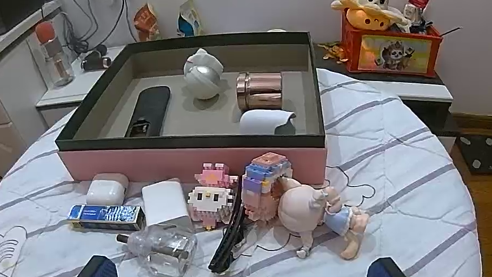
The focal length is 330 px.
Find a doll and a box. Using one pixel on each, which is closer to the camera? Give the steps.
Doll: at (304, 206), depth ~ 26.2 cm
Box: at (171, 150), depth ~ 31.1 cm
Comparison: 26.2 < 31.1
Closer to the camera: doll
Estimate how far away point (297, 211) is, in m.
0.26
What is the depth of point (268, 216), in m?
0.28
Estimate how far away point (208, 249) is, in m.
0.28
